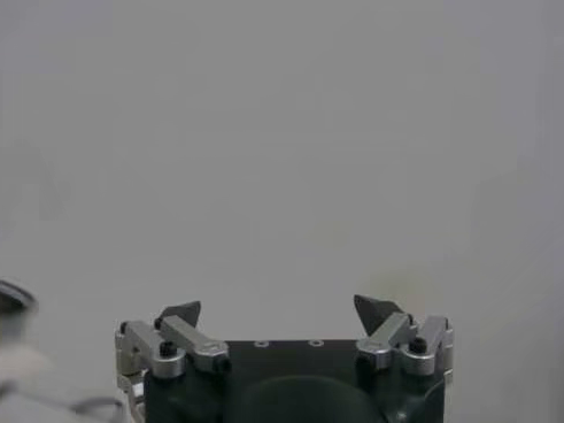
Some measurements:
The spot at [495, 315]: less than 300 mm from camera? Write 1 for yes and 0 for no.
0
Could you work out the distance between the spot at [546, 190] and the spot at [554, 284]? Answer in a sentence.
The direct distance between the spot at [546, 190] and the spot at [554, 284] works out to 157 mm.
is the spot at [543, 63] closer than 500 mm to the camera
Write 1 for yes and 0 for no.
0
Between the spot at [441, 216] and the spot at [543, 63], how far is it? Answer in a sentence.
The Euclidean distance from the spot at [543, 63] to the spot at [441, 216] measures 325 mm.
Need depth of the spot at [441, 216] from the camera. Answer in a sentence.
From the lens, the spot at [441, 216] is about 653 mm away.
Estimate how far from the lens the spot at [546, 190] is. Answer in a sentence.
The estimated depth of the spot at [546, 190] from the camera is 660 mm.
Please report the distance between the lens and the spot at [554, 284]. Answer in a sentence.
Looking through the camera, the spot at [554, 284] is about 639 mm away.
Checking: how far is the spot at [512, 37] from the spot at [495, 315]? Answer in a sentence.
distance from the spot at [512, 37] to the spot at [495, 315] is roughly 484 mm
